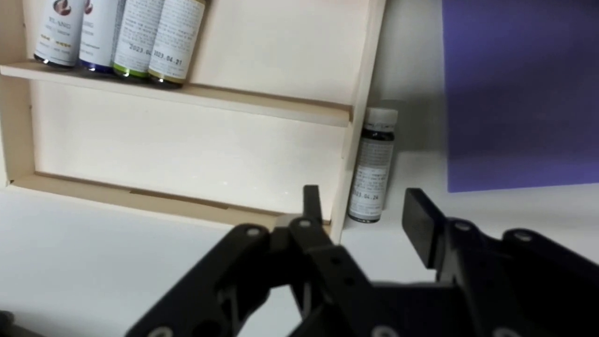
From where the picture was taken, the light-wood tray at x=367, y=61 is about 20.9cm away.
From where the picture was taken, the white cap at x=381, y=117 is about 22.0cm away.
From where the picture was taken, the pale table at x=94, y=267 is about 29.5cm away.
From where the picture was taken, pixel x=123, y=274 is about 29.4cm away.
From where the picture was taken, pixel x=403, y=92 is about 23.1cm away.
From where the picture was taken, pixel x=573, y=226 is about 24.3cm away.
